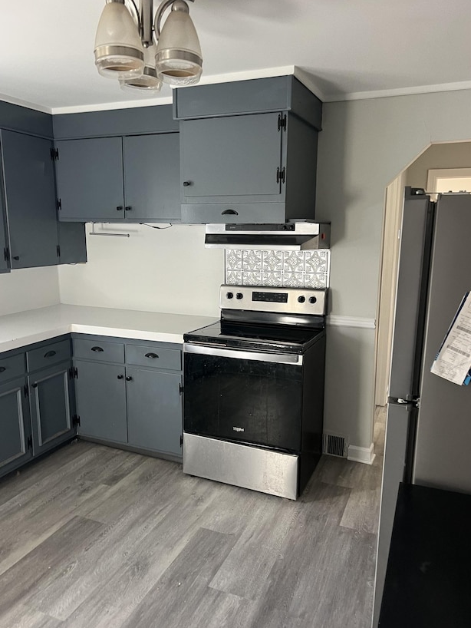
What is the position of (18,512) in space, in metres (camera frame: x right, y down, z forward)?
(-1.19, 1.09, 2.68)

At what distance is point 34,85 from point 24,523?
96.8 inches

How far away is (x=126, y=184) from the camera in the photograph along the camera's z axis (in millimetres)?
3301

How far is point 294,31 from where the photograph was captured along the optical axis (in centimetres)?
200

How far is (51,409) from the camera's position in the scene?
324 cm

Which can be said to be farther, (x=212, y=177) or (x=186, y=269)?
(x=186, y=269)

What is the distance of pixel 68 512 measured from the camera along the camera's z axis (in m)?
2.68

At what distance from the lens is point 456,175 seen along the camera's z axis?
165 inches

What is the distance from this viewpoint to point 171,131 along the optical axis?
3118 millimetres

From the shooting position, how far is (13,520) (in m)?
2.61

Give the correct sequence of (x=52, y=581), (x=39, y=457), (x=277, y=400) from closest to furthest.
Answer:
1. (x=52, y=581)
2. (x=277, y=400)
3. (x=39, y=457)

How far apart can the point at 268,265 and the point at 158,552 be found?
6.03ft

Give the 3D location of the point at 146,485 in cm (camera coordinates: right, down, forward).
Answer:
(-54, 104, 296)

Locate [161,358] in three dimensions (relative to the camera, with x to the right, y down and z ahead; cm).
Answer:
(-47, 28, 310)

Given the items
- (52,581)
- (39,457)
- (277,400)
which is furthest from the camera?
(39,457)

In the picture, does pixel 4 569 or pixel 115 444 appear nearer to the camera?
pixel 4 569

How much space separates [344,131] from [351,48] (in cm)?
85

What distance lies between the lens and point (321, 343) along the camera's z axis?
3069 mm

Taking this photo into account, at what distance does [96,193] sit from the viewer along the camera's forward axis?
3411 millimetres

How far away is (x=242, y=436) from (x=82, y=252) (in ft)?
6.57

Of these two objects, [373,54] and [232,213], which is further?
[232,213]

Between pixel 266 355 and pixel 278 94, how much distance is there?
1382 millimetres

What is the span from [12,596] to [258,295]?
2098mm
